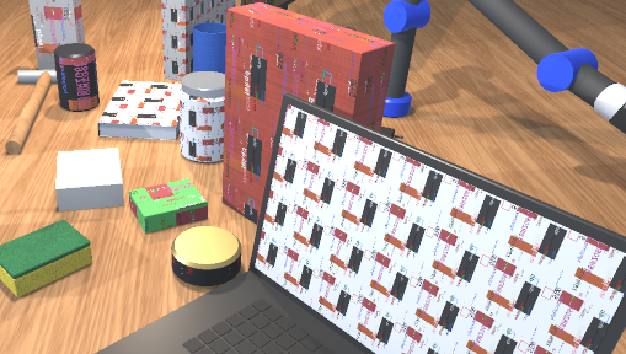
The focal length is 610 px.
> In this picture, how far from the camera is the laptop at x=378, y=328?
A. 123 centimetres
B. 249 centimetres
C. 61 centimetres
C
> Need depth of the book at x=143, y=112 from the camera.
A. 104 centimetres
B. 53 centimetres
A
> If you measured straight from the book at x=143, y=112 to the laptop at x=378, y=328 with a ruler, what would you get?
A. 31 centimetres
B. 63 centimetres
C. 22 centimetres
D. 44 centimetres
B
> distance from point x=164, y=153 to point x=289, y=332?
A. 23 centimetres
B. 11 centimetres
C. 46 centimetres
C
> Where along the depth axis is point x=289, y=332, counting from the camera?
A. 64 centimetres
B. 110 centimetres
A
> Determine the distance from point x=203, y=89 to point x=258, y=114.
A. 18 centimetres
B. 37 centimetres
C. 73 centimetres
D. 145 centimetres
A
> Which one is deeper in the image, point x=271, y=255 or point x=203, y=89?
A. point x=271, y=255
B. point x=203, y=89
B
